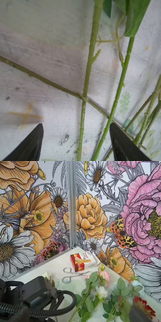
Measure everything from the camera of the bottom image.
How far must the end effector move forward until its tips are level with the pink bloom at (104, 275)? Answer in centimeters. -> 32.3 cm along the approach axis.
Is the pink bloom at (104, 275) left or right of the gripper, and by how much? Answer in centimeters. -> 12.2 cm right or so.
